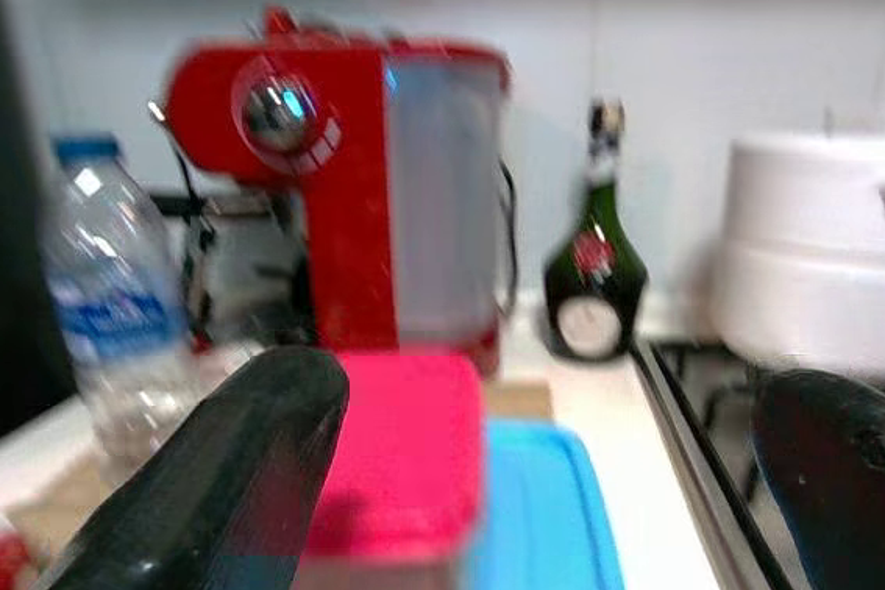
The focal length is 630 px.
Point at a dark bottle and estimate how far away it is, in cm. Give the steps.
Position in the image: (595, 277)
Edge pixels: (596, 102), (596, 359)
Span in the image = 359 − 102 = 257 px
Real span ≈ 21.9 cm
Distance from the camera = focal length × real span ÷ span in the image = 630 × 21.9 ÷ 257 = 53.7 cm
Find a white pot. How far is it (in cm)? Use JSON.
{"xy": [854, 267], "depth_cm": 41.4}
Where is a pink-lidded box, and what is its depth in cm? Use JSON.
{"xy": [403, 487], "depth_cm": 15.9}
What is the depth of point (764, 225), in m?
0.453
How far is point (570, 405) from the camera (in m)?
0.497
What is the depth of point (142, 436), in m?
0.340
